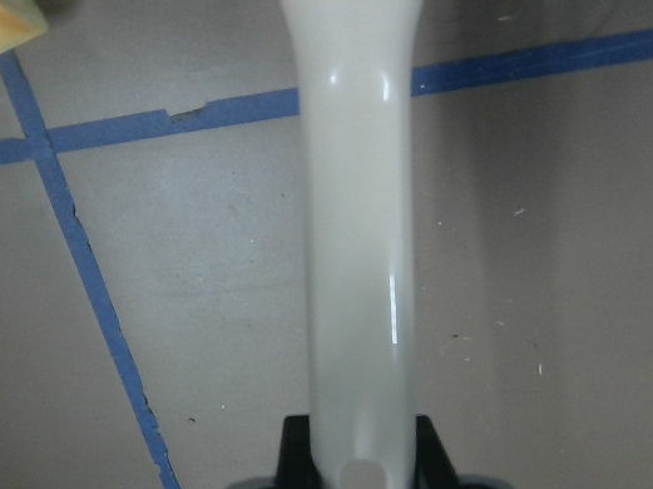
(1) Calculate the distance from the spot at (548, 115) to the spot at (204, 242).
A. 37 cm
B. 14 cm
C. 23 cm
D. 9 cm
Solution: B. 14 cm
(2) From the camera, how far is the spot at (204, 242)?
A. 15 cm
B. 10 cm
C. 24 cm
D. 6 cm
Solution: C. 24 cm
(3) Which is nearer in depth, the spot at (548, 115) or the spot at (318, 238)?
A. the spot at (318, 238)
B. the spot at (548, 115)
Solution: A. the spot at (318, 238)
